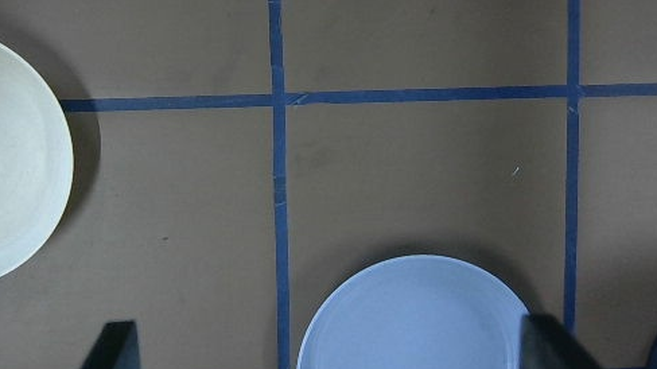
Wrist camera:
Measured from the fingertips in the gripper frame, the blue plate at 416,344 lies 4.0 inches right, 6.7 inches down and 13.4 inches forward.
